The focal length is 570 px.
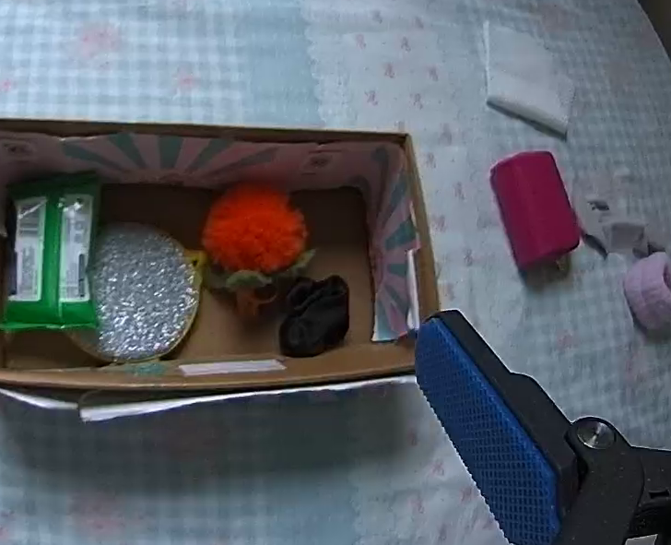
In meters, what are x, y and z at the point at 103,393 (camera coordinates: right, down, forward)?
(-0.134, 0.077, 0.318)

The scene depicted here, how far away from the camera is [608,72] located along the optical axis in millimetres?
623

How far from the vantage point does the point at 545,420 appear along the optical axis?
3.53 inches

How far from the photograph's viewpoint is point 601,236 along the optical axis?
55.1 cm

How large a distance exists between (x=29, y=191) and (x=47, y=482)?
0.225 metres

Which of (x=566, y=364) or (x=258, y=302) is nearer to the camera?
(x=258, y=302)

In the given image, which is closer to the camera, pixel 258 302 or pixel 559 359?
pixel 258 302

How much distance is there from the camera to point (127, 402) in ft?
1.049

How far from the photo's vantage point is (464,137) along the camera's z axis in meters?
0.539

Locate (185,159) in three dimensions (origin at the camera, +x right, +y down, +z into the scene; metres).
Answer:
(-0.107, -0.081, 0.393)

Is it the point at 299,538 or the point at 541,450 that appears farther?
the point at 299,538

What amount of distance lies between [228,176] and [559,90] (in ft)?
1.287

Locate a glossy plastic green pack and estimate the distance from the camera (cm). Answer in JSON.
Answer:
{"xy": [51, 255], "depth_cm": 36.4}

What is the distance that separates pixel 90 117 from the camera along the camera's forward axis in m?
0.432

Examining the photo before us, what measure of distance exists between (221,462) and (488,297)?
26.9cm

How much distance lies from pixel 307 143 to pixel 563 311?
31.6 centimetres

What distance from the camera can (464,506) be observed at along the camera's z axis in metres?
0.463

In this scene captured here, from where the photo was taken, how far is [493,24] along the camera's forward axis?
0.572 metres
